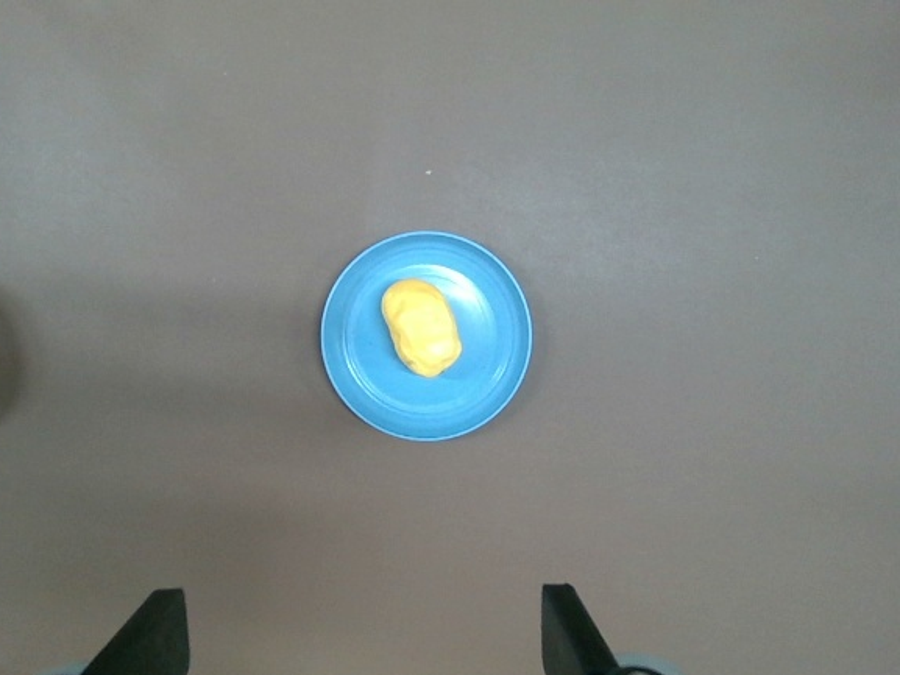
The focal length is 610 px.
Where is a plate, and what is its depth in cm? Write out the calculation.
Pixel: (403, 404)
Edge pixels: (322, 335), (531, 335)
Span in the image = 531 - 322 = 209 px
Real span ≈ 19.8 cm
Depth = focal length · real span / span in the image = 610 · 19.8 / 209 = 57.8 cm
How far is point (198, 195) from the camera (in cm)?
57.8
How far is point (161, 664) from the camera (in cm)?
13.3
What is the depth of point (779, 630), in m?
0.619
